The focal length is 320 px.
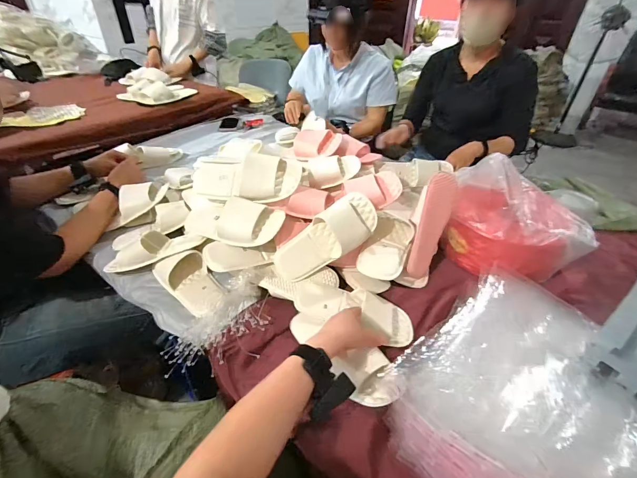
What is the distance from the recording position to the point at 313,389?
1.400 ft

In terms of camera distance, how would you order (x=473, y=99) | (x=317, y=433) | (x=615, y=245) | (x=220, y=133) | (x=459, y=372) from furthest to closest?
(x=220, y=133) → (x=473, y=99) → (x=615, y=245) → (x=459, y=372) → (x=317, y=433)

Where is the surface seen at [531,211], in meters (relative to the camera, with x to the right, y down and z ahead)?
(0.503, -0.065, 0.761)

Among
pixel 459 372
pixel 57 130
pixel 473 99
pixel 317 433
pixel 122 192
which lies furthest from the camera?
pixel 473 99

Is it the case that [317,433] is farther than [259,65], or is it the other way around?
[259,65]

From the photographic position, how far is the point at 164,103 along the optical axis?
1424mm

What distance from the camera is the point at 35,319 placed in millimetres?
753

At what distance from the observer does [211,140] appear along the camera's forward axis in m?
1.416

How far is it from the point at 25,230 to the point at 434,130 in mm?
1514

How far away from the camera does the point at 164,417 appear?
0.640 meters

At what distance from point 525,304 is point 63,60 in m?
2.458

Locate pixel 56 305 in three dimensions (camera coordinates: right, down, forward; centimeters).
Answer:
(-63.0, 15.9, 78.0)

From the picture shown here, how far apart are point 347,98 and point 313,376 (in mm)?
1308

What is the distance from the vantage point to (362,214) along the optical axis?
0.684 metres

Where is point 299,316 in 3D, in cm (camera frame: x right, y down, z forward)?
(-3.6, 14.9, 62.4)

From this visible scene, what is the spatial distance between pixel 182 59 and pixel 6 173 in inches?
47.12

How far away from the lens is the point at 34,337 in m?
0.748

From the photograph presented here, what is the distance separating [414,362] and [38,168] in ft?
4.160

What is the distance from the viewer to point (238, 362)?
0.557m

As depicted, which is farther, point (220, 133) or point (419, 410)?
point (220, 133)

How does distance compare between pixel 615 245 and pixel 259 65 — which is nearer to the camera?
pixel 615 245

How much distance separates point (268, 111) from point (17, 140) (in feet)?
5.622

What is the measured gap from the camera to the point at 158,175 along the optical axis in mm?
1083
